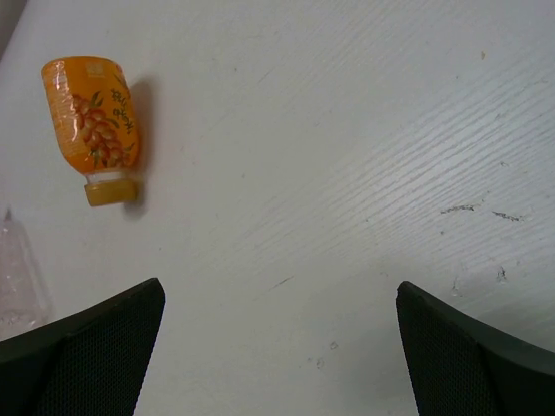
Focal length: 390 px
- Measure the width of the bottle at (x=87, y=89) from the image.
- 6.3 cm
